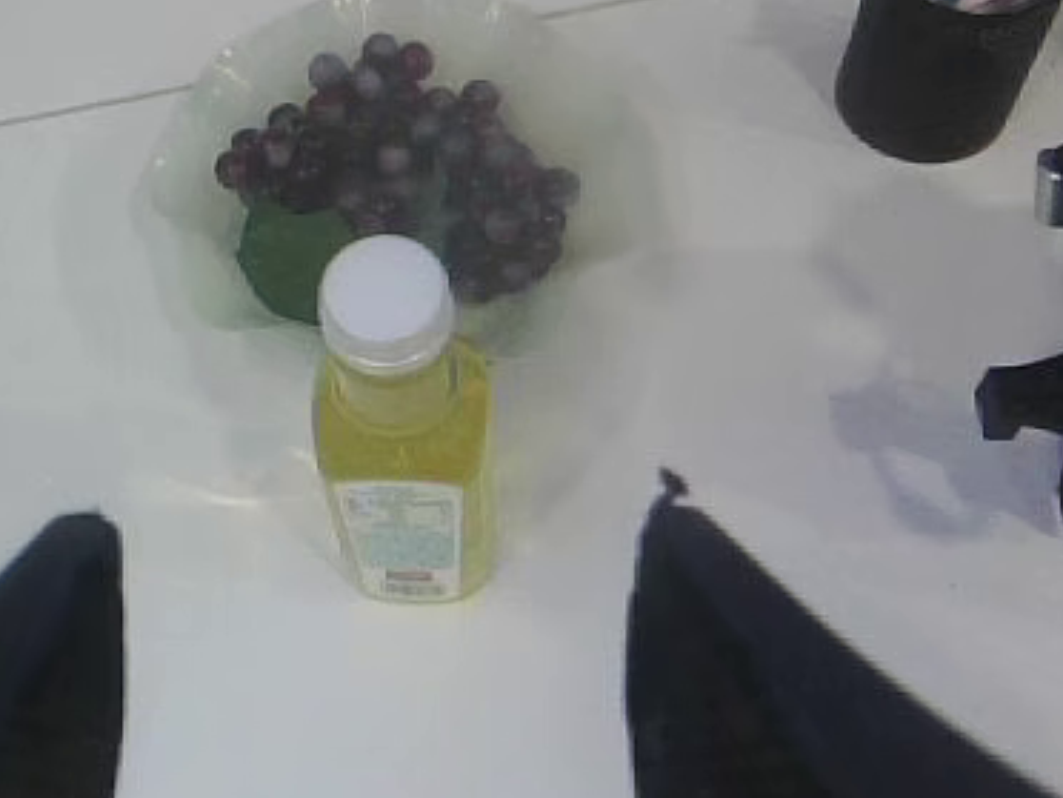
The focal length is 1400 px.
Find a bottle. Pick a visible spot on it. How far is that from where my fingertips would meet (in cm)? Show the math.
Where the fingertips would meet: pixel (376, 607), depth ≈ 12.0 cm
Bottle: pixel (401, 433), depth ≈ 45.7 cm
Forward = object depth − fingertip depth = 45.7 − 12.0 = 33.7 cm
Right of the fingertips ≈ 1.5 cm
Down from the fingertips ≈ 3.2 cm
Total distance = √(forward² + right² + down²) = √(33.7² + 1.5² + 3.2²) = 33.9 cm
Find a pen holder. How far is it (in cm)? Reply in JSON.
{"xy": [952, 18], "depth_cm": 58.2}
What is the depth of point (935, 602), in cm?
55.4
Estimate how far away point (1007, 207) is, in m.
0.65
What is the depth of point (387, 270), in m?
0.42
